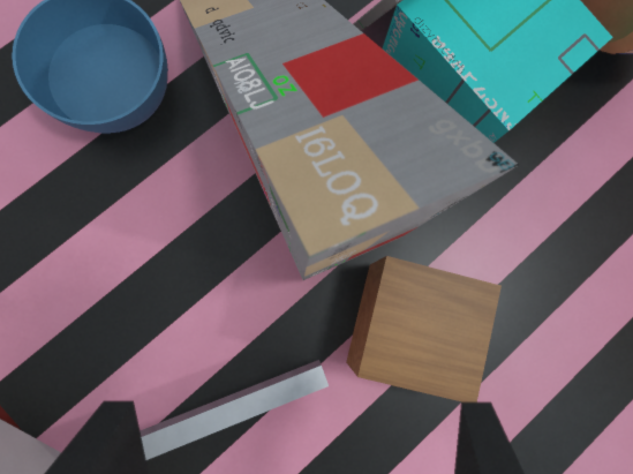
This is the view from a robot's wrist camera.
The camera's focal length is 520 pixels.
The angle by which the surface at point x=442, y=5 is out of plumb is 90 deg.
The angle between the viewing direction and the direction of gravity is 7 deg.
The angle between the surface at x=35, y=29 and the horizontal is 85 deg.
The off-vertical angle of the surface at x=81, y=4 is 6 deg.
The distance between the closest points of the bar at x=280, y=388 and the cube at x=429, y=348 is 1.0 cm.
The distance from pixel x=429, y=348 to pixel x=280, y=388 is 5.7 cm.
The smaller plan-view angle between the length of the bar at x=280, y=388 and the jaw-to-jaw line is 21 deg.
